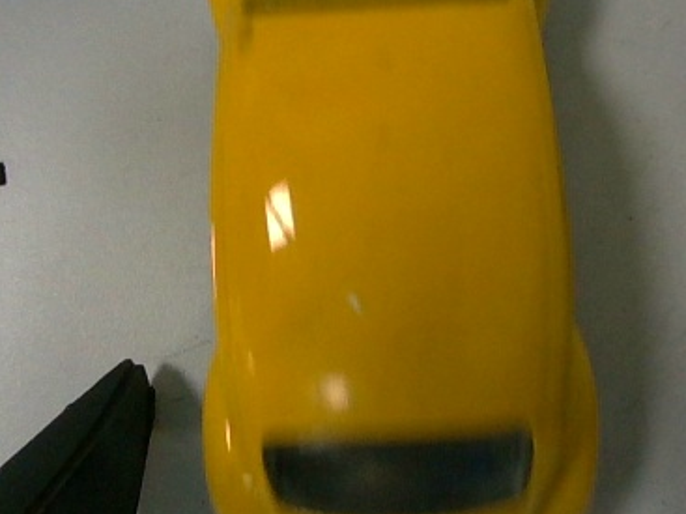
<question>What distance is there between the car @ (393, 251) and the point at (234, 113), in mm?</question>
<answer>~23 millimeters</answer>
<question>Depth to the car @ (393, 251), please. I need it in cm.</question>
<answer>~7.3 centimeters</answer>
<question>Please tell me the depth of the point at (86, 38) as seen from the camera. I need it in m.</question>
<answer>~0.110 meters</answer>
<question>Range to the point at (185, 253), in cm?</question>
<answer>~10.6 centimeters</answer>
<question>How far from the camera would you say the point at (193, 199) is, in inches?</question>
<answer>~4.2 inches</answer>
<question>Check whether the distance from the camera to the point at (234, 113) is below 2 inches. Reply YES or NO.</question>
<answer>NO</answer>
